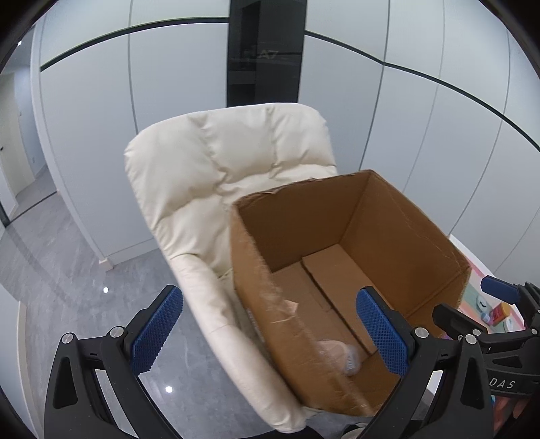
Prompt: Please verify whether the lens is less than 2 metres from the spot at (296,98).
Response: yes

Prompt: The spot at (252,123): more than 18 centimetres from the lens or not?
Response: yes

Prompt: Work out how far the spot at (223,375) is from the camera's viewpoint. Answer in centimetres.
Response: It's 61 centimetres away.

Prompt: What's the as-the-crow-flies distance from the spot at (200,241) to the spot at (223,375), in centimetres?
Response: My estimate is 57 centimetres.

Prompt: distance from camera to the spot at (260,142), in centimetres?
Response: About 45 centimetres.

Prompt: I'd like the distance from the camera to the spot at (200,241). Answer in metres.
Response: I'd estimate 0.36 metres.

